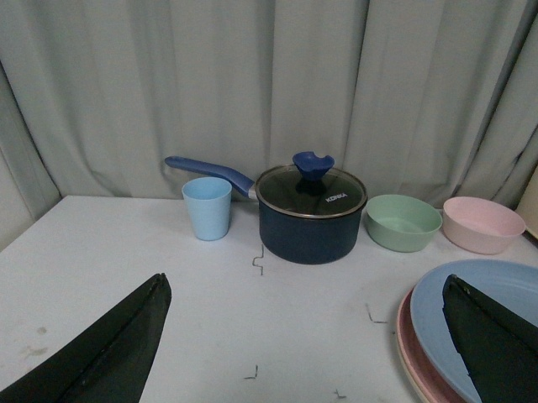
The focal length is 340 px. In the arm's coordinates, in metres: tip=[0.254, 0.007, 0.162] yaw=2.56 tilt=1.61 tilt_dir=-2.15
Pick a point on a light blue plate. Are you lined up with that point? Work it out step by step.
Light blue plate: at (510, 283)
Spot straight below the gripper: below the image
Offset right in the image: about 0.306 m
Offset up in the image: about 0.248 m
Image right, in the arm's axes = (cos(yaw), sin(yaw)) = (cos(2.56), sin(2.56)) = (-0.836, 0.549)
Image up, in the arm's axes = (-sin(yaw), cos(yaw)) = (-0.549, -0.836)
Move = offset right * image right + offset up * image up = 0.306 * (-0.836, 0.549) + 0.248 * (-0.549, -0.836) = (-0.392, -0.039) m
New position = tip + move = (0.254, 0.007) + (-0.392, -0.039) = (-0.138, -0.032) m
Length of the move = sqrt((-0.392)^2 + (-0.039)^2) = 0.394 m
Lined up (within 0.02 m)? 0.394 >= 0.02, so no
